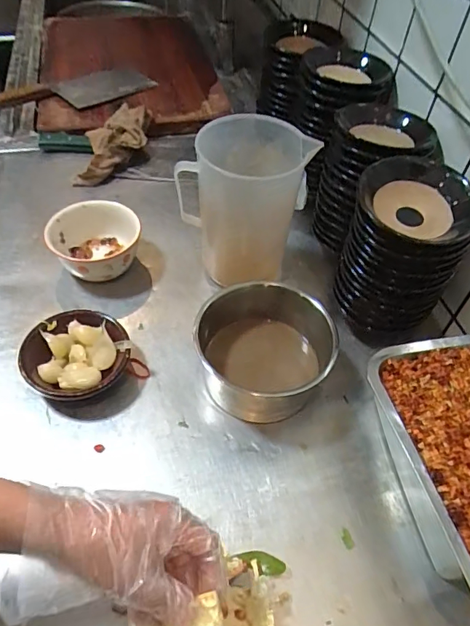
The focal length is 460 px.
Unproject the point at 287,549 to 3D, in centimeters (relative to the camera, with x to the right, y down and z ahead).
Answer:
(5.0, 22.7, 44.0)

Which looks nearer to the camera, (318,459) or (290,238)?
(318,459)

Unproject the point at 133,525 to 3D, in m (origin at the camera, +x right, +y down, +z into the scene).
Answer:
(-0.070, 0.146, 0.315)

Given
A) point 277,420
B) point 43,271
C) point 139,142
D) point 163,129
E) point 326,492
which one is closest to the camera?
point 326,492

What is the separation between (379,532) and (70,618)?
0.293 meters

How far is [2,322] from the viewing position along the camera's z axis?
0.597 metres

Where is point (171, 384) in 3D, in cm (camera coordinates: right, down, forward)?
(-7.6, 8.6, 55.2)

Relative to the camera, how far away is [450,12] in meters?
0.519

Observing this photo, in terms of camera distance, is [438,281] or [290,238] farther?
[290,238]

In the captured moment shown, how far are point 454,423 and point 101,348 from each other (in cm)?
38.8

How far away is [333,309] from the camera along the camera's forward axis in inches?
24.94

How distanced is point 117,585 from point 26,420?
10.70 inches

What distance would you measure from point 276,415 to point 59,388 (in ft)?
0.810

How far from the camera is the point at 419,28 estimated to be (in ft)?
1.916

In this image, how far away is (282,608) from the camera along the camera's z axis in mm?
411

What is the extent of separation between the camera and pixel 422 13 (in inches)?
22.54

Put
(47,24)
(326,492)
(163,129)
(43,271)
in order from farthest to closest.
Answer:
1. (47,24)
2. (163,129)
3. (43,271)
4. (326,492)

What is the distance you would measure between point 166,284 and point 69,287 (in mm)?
134

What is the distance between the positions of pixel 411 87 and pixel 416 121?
56 mm

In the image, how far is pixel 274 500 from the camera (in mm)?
470

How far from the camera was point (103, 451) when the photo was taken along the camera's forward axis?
0.496m

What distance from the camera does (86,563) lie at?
30.2 centimetres

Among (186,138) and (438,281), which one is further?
(186,138)
